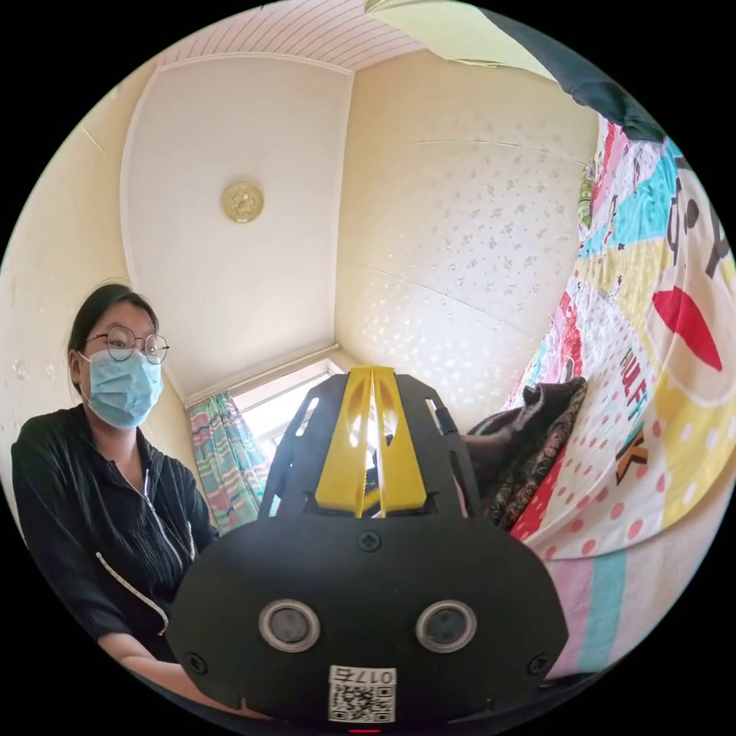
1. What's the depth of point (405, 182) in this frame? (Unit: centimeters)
153.1 centimeters
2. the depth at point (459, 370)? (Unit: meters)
2.027 meters
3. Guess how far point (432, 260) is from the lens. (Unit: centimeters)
176.2 centimeters
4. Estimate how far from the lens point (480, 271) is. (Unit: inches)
58.8 inches
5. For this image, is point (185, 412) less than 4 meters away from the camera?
yes
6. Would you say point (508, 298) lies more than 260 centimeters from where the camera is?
no
